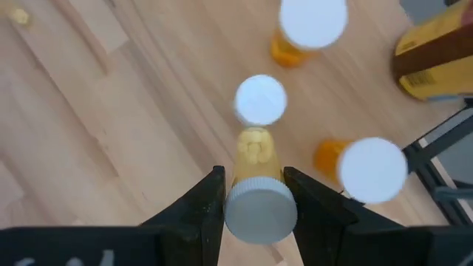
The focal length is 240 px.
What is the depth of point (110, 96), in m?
0.368
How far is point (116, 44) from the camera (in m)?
0.365
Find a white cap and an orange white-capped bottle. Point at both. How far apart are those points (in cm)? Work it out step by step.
White cap: pixel (260, 205), depth ≈ 8.2 cm
Orange white-capped bottle: pixel (312, 18), depth ≈ 15.2 cm
Offset across the image ≈ 10.6 cm
Depth offset = 15.2 − 8.2 = 7.0 cm
Distance = √(offset across the image² + depth offset²) = √(10.6² + 7.0²) = 12.7 cm
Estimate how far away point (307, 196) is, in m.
0.079
